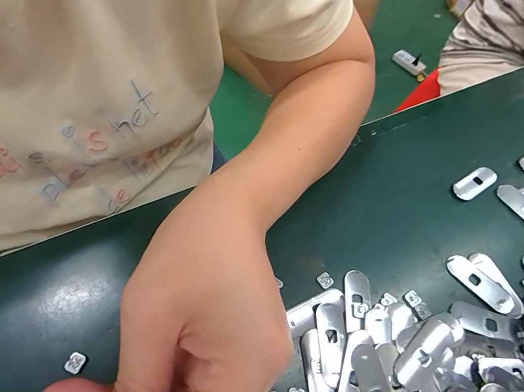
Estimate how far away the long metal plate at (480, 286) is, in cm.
21.9
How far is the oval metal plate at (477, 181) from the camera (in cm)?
26.4
